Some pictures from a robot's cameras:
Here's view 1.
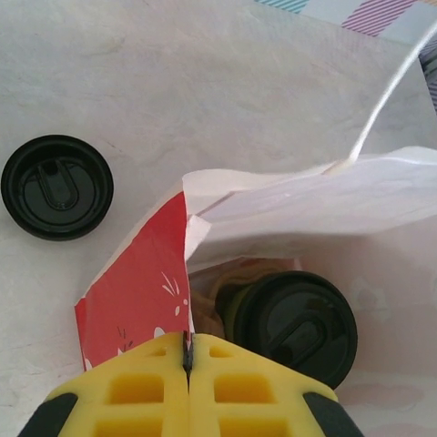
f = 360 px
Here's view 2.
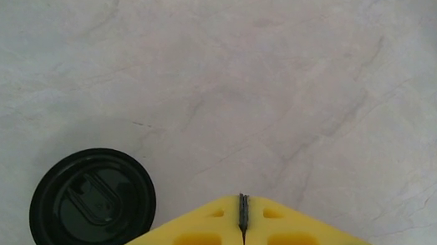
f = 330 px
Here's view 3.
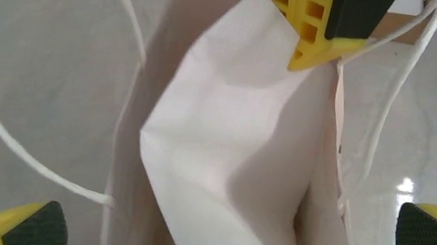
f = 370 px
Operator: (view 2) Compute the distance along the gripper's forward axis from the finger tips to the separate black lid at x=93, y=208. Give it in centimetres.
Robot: 12.9 centimetres
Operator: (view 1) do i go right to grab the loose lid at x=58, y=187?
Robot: No
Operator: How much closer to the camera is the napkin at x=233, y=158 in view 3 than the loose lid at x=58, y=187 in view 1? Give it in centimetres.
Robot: 10.3 centimetres
